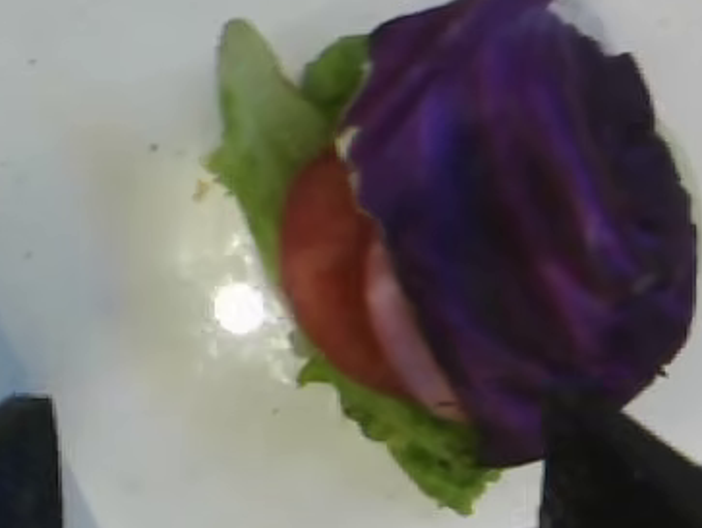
Can you see the cabbage? (yes/no)
yes
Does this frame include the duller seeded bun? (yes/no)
no
distance camera the tomato slice
No need to be exact. Answer in a sentence. If something is missing from the image, reply 'skip'.
The estimated depth of the tomato slice from the camera is 8 inches.
